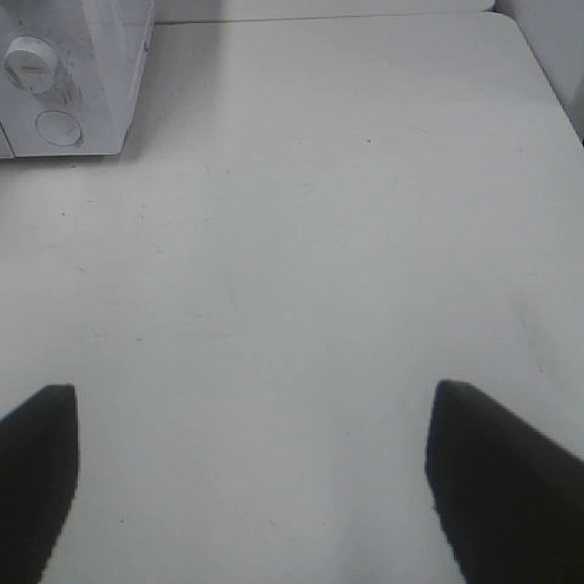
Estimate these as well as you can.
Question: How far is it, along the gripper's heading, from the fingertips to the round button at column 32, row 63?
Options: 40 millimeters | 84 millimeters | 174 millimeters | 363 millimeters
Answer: 363 millimeters

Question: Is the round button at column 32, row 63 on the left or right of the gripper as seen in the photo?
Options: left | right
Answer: left

